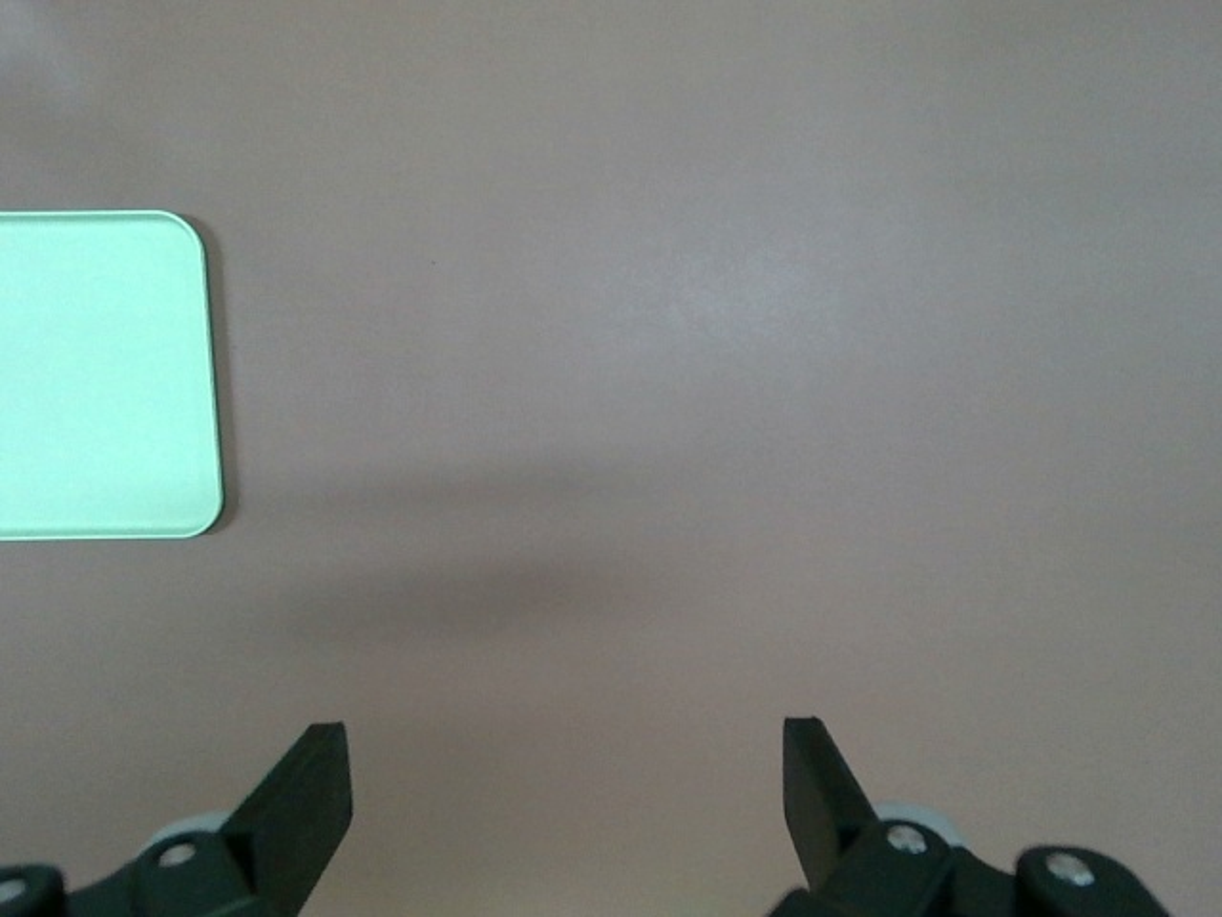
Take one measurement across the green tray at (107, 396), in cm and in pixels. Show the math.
Physical size ≈ 26.7 cm
Edge pixels: (110, 213), (110, 537)
Size in pixels = 537 - 213 = 324 px
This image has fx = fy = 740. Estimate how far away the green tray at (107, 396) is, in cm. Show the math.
Depth = focal length × physical size / size in pixels = 740 × 26.7 / 324 = 61.0 cm
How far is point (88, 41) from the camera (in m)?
0.576
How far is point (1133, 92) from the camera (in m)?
0.577
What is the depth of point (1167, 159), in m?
0.583
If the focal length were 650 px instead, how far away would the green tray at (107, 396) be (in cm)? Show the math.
Depth = focal length × physical size / size in pixels = 650 × 26.7 / 324 = 53.6 cm
